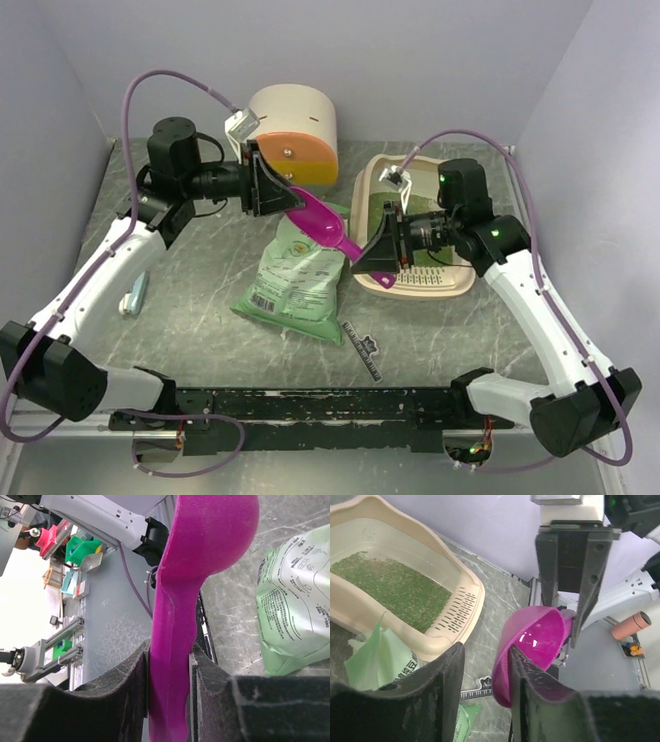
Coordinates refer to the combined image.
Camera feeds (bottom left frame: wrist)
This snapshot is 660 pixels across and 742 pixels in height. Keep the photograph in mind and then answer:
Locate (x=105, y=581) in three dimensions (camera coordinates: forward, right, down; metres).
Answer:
(0.862, -0.224, -0.141)

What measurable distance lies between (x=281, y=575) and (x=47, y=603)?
3064 mm

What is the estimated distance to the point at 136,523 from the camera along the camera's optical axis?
48.4 centimetres

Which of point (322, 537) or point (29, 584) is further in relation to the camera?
point (29, 584)

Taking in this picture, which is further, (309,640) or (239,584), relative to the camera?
(239,584)

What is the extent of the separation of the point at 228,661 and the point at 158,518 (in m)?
0.539

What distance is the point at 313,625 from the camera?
26.3cm

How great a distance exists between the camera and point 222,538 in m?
0.101

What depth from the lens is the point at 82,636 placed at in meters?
0.856

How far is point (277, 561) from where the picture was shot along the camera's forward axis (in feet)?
1.001

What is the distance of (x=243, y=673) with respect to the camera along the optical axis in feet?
1.354

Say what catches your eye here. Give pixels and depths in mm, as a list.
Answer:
- green printed litter bag (329, 598): 223 mm
- magenta scoop (200, 551): 104 mm

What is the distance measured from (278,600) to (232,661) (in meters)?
0.170

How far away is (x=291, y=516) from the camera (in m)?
0.437

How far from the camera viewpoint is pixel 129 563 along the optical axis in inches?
30.64

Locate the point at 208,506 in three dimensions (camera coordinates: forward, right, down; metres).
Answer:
(0.091, 0.018, -0.047)

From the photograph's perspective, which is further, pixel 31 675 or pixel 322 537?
pixel 31 675

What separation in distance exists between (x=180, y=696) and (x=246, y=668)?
332 millimetres
